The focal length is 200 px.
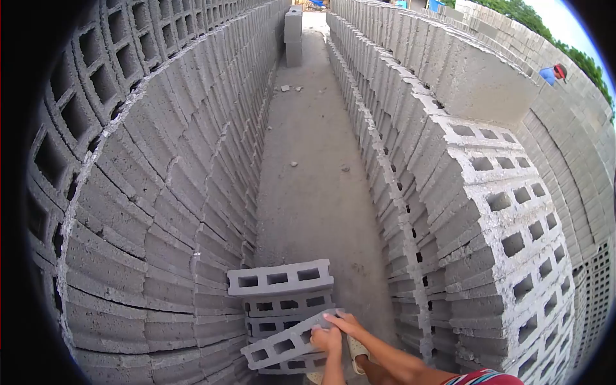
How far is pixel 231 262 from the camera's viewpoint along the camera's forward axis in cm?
78.2

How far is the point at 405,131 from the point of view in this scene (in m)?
0.534

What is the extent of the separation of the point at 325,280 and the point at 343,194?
748mm

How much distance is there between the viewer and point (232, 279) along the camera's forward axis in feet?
2.116

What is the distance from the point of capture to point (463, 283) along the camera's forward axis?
1.051 feet

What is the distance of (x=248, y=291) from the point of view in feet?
2.068

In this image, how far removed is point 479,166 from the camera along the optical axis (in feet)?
1.143

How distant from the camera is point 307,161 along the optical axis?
1.530m

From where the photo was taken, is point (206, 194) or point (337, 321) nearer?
point (337, 321)

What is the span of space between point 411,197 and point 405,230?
12.8 cm

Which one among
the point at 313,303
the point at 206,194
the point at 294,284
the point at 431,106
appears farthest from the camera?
the point at 313,303

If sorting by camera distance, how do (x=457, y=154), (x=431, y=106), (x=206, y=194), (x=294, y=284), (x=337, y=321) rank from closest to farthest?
(x=457, y=154) → (x=431, y=106) → (x=337, y=321) → (x=206, y=194) → (x=294, y=284)

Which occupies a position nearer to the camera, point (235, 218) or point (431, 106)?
point (431, 106)

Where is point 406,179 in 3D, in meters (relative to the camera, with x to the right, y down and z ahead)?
(0.302, -0.069, 0.733)

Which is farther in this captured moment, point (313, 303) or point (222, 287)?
point (313, 303)

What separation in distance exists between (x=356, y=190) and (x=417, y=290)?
847 millimetres

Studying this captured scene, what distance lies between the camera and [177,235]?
1.311 ft

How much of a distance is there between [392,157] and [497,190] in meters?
0.557

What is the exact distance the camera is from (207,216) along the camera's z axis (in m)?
0.572

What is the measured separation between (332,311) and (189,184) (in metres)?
0.587

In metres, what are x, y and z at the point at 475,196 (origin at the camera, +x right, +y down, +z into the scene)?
(0.283, -0.001, 0.307)

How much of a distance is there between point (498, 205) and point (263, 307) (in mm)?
975

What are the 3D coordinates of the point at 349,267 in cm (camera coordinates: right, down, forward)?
(11.5, 40.8, 108.9)
